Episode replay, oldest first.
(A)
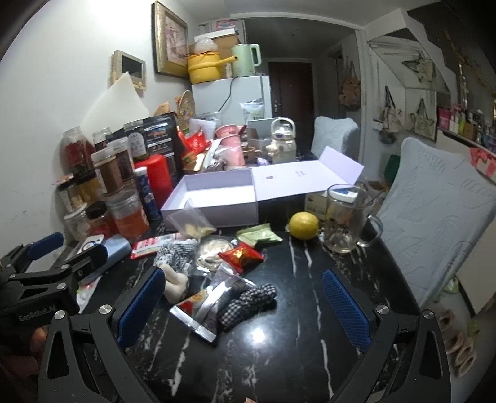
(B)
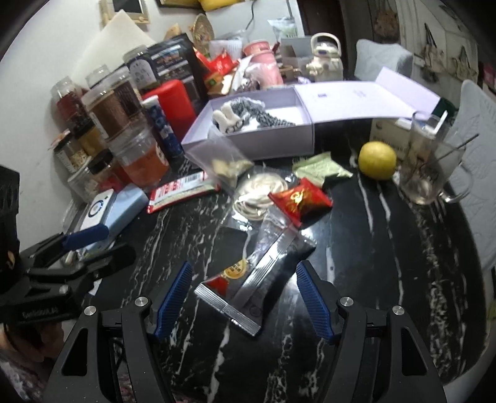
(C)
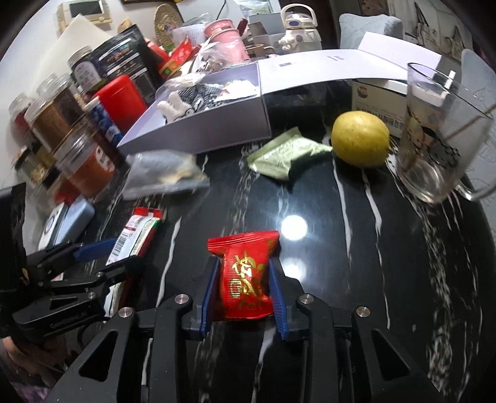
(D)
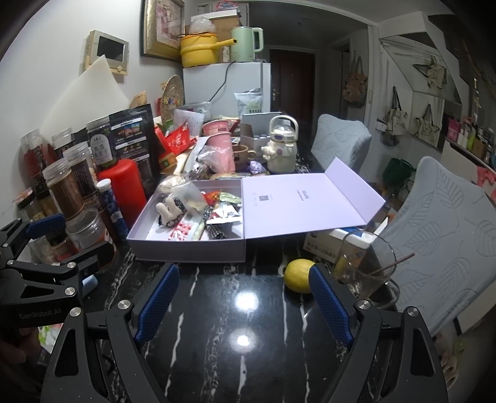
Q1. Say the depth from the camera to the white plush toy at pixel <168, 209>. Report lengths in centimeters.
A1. 40.3

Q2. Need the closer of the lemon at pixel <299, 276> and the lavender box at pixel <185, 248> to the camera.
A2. lemon

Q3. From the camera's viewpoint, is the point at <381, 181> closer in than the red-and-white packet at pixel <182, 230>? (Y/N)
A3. N

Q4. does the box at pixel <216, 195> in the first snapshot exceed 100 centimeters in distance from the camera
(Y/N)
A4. N

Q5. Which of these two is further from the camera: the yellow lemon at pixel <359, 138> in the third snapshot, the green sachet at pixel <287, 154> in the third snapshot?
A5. green sachet

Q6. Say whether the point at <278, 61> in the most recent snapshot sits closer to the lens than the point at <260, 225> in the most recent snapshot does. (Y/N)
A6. N

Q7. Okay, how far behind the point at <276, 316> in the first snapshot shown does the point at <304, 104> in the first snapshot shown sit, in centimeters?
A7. 316.1

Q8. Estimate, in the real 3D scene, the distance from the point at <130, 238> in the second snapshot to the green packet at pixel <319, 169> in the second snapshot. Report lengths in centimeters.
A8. 31.4

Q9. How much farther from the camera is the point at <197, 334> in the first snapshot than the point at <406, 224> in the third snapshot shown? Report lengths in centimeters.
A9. 10.1

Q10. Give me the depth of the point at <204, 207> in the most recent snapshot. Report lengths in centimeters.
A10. 42.2

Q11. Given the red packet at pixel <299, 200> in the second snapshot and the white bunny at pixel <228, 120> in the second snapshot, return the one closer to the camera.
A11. red packet

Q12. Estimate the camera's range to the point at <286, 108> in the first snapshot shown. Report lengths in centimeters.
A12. 352.8

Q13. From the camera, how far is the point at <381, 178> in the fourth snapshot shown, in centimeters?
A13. 176.0

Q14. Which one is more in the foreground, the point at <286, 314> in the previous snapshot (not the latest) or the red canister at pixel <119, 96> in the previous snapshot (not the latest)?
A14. point at <286, 314> in the previous snapshot (not the latest)

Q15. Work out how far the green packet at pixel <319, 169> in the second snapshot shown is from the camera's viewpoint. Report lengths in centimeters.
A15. 25.1

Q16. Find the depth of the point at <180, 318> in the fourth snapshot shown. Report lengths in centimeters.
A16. 24.8

